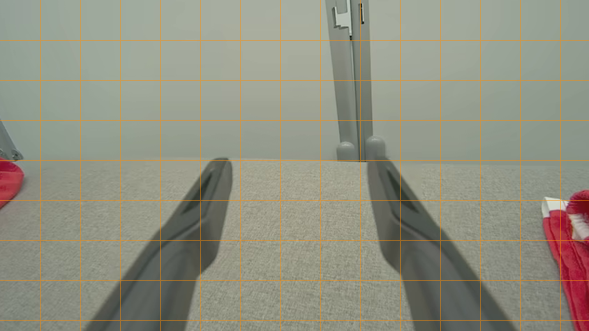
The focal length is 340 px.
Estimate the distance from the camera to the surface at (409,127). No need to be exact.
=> 25 in
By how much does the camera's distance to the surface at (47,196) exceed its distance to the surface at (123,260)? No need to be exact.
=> 5 in
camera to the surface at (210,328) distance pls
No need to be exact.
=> 9 in
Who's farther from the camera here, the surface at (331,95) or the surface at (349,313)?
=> the surface at (331,95)
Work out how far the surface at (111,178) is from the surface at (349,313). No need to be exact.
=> 13 in
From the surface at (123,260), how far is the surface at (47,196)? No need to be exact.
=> 8 in
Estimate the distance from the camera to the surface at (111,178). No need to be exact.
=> 17 in
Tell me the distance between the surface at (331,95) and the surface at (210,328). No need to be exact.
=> 19 in
